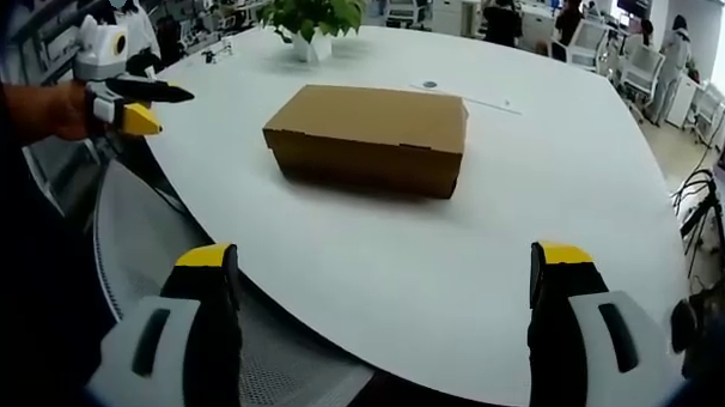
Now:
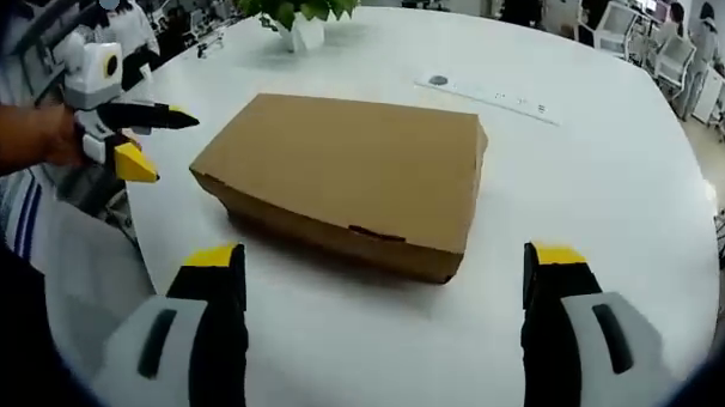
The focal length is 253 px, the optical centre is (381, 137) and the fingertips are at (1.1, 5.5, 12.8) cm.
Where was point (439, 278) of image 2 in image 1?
[445, 191]
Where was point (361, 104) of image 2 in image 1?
[382, 90]
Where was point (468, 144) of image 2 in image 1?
[456, 109]
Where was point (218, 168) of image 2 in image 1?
[289, 125]
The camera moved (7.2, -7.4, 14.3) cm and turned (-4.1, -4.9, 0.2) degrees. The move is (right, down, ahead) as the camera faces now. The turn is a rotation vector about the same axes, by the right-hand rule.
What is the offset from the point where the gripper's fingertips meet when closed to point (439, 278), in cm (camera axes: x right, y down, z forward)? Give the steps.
Match in image 1: (445, 191)
Lens distortion: too large to triangulate
Depth ~ 19.4 cm
Right of the camera ~ 5.1 cm
Down from the camera ~ 12.5 cm
Offset = (right, down, depth) - fingertips = (5.1, 12.5, 19.4) - (1.1, 5.5, 12.8) = (4.0, 7.0, 6.6) cm
If I closed now, would that point be between the fingertips? no
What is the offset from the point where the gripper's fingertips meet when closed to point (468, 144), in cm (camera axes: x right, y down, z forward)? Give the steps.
Match in image 1: (456, 109)
Lens distortion: small
Without the rotation = (456, 109) rotated by (4.1, 4.9, -0.2) degrees = (481, 89)
Disparity in y = 89 - 144 = -55 px
Pixels from centre = 89 - 137 = -48 px
Depth = (focal length * move down - pixels from centre * move ahead) / disparity = (253 * (-7.4) - (-48) * 14.3) / (-55) = (-1872.2 - (-686.4)) / (-55) = -1185.8 / (-55) = 21.6 cm
Right of the camera ~ 7.7 cm
Down from the camera ~ 0.6 cm
Offset = (right, down, depth) - fingertips = (7.7, 0.6, 21.6) - (1.1, 5.5, 12.8) = (6.6, -4.9, 8.8) cm
If I closed now, would that point be between the fingertips? no
